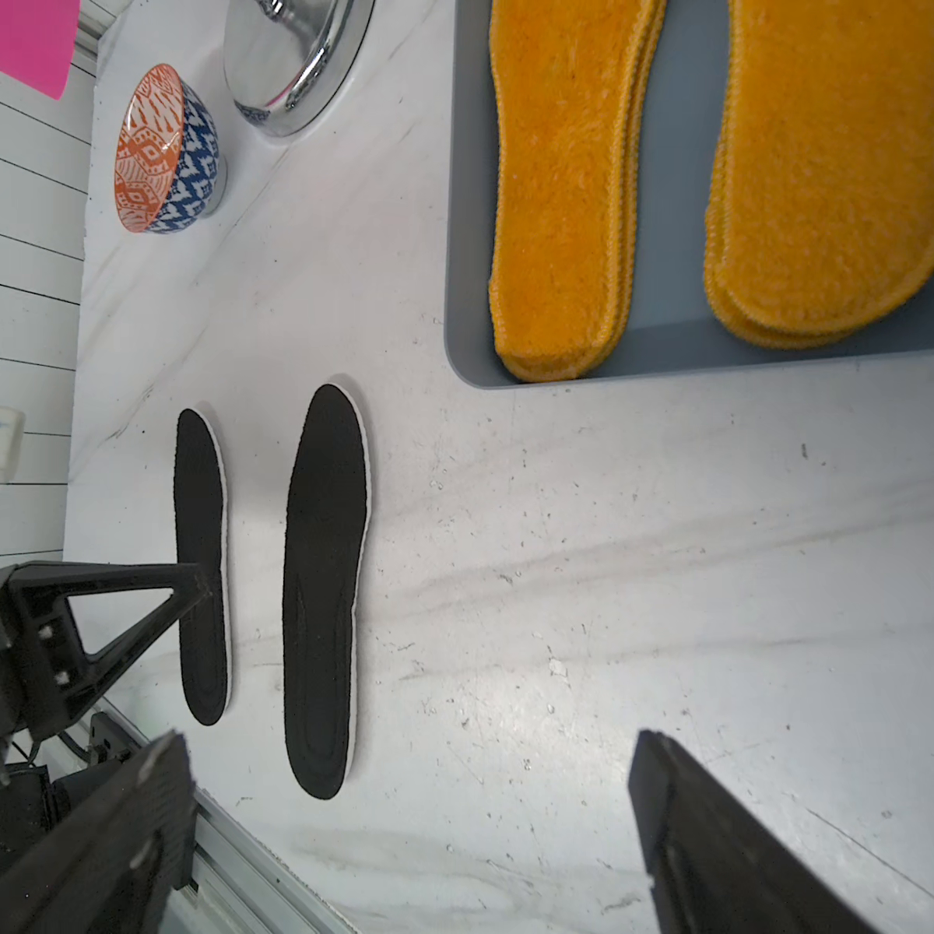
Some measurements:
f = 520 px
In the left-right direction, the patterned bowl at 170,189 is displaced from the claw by 18.2 cm left.
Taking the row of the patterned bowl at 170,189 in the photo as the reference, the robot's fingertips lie below it.
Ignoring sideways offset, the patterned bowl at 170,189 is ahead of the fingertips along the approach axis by 36.6 cm.
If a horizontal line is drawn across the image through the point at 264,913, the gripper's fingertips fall above it.
